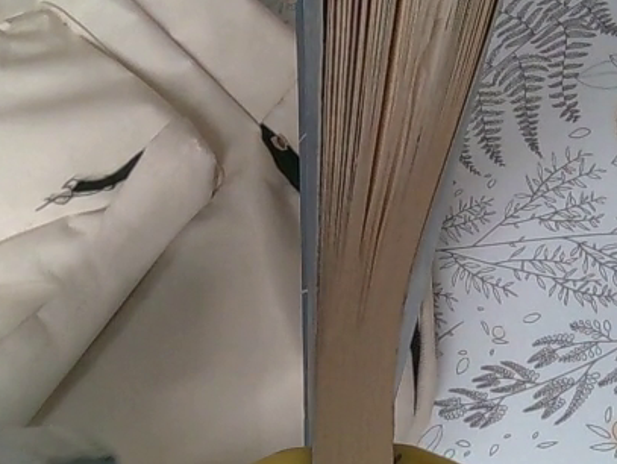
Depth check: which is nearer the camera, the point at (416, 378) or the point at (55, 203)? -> the point at (416, 378)
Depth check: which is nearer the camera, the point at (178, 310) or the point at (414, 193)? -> the point at (414, 193)
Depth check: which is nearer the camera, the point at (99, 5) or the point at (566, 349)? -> the point at (566, 349)
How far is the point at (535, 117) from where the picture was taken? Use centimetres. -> 28.5 cm
